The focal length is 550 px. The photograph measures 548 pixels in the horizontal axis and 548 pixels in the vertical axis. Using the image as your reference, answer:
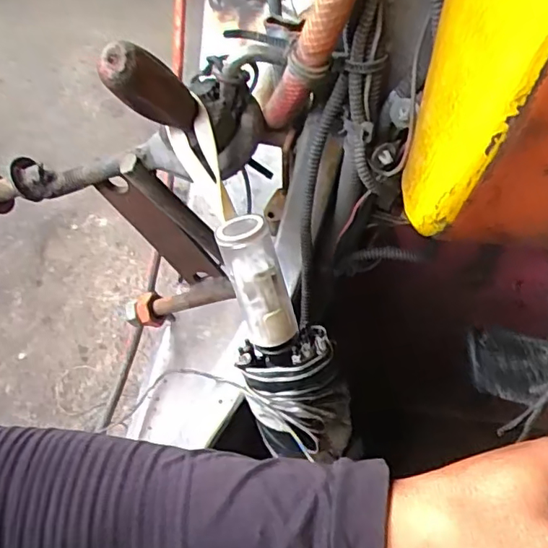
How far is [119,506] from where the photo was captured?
0.270m

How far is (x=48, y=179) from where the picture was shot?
0.391 m

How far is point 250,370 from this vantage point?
36.4cm

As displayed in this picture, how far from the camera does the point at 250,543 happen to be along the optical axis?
0.844ft

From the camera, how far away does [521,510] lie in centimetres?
23.2

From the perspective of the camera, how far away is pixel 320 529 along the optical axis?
0.817 ft

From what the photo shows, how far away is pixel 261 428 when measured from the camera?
37.8 cm

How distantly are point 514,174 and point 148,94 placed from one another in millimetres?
173

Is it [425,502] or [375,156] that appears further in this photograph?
[375,156]

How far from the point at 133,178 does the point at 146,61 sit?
10.7 cm

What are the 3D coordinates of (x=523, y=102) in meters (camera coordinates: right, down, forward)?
(0.076, -0.052, 0.169)

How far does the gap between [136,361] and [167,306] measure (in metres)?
0.264

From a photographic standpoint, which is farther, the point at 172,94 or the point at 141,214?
the point at 141,214

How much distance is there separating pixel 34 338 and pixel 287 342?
1.133m

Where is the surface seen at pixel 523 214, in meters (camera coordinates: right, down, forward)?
(0.098, -0.023, 0.216)

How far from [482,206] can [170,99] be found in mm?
169

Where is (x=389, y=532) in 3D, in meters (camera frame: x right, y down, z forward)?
(0.051, 0.114, 0.243)

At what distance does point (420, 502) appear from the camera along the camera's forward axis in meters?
0.245

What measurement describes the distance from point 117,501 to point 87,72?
2199 mm

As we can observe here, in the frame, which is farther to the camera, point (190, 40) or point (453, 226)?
point (190, 40)

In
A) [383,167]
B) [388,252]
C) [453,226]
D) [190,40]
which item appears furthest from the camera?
[190,40]

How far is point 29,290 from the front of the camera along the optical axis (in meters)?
1.423

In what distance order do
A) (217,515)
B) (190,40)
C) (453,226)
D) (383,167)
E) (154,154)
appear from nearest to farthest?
(453,226), (217,515), (383,167), (154,154), (190,40)
